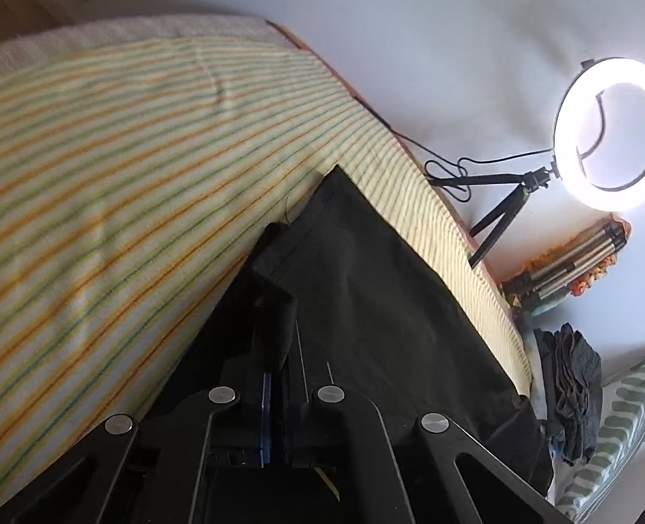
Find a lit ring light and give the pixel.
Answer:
(615, 132)

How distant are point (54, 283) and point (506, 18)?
1.867 ft

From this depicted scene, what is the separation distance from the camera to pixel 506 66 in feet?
1.25

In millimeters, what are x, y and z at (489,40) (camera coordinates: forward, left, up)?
(366, -261, 313)

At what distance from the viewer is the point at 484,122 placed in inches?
17.83

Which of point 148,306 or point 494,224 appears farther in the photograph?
point 494,224

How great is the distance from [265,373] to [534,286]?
60.2cm

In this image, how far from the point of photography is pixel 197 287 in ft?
0.44

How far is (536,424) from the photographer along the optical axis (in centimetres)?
24.3

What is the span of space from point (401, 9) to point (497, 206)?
34.4 centimetres

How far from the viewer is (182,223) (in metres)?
0.14

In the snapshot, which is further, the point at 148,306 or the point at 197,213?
the point at 197,213

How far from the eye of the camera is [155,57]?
0.17 meters

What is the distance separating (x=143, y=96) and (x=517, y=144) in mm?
527

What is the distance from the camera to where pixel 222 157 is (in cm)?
17.6

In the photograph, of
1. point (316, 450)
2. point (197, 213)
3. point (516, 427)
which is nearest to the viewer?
point (316, 450)

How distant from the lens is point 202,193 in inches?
6.02

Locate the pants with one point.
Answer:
[369,273]

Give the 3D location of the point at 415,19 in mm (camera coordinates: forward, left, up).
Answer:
(382, -151, 346)
